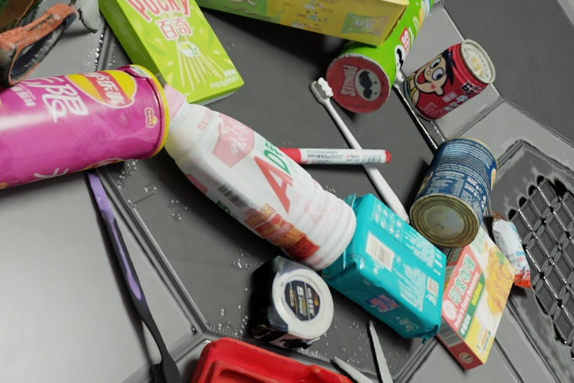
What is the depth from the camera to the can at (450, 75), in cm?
87.5
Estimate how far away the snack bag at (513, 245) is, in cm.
86.6
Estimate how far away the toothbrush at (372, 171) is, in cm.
75.8
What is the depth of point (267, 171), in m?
0.560
